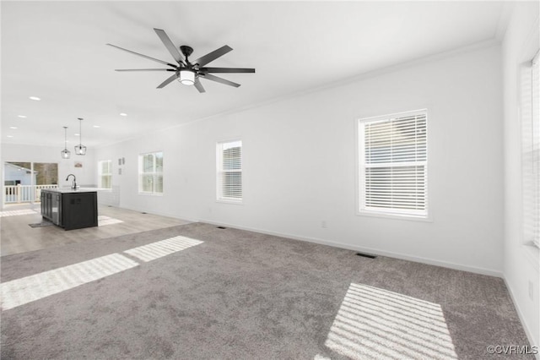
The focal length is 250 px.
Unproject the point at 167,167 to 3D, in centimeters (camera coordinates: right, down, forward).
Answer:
(-310, -37, 743)

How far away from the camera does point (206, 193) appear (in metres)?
6.34

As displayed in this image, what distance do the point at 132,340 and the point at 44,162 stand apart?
12.4m

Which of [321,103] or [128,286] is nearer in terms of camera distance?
[128,286]

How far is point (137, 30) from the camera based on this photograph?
103 inches

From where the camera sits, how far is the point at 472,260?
2.98 m

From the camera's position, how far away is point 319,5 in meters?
2.28

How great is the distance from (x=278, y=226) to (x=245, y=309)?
8.99 feet

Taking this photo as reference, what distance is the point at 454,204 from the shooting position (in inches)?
122

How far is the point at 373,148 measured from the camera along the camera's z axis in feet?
12.6

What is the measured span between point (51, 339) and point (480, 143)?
14.9 feet

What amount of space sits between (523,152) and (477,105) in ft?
3.80

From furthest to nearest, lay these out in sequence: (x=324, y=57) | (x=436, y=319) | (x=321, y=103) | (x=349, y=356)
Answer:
1. (x=321, y=103)
2. (x=324, y=57)
3. (x=436, y=319)
4. (x=349, y=356)

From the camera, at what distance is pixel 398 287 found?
8.55 feet

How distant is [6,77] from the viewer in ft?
12.2

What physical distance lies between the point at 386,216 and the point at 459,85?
1.90 metres

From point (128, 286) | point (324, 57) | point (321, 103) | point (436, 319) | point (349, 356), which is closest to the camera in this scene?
point (349, 356)

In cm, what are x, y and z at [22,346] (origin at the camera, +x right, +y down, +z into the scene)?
(-172, 116, 170)

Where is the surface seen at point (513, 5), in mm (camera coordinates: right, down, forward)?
(2235, -1600, 2254)

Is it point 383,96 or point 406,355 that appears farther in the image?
point 383,96

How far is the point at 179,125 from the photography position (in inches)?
278

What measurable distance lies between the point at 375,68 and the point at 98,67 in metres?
3.94

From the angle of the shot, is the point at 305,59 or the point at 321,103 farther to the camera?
the point at 321,103
